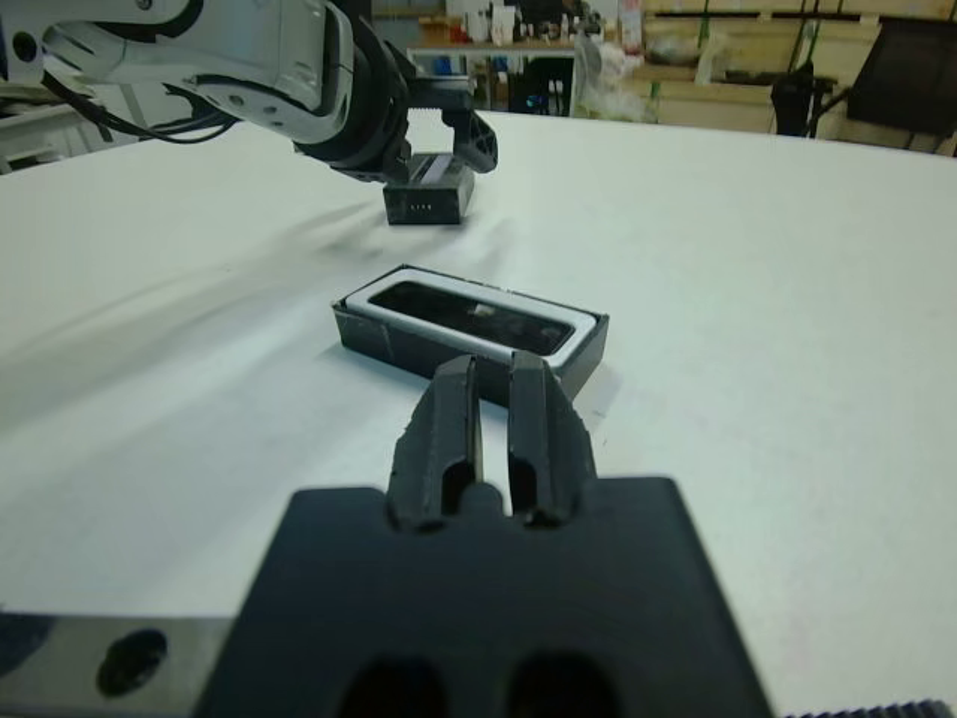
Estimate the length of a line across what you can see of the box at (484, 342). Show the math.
Real size ≈ 11.1 cm
Edge pixels: (334, 304), (595, 370)
Size in the image = √((595 − 334)² + (370 − 304)²) = 269 px
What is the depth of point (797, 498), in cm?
13.2
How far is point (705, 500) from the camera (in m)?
0.133
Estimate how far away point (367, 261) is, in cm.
27.8
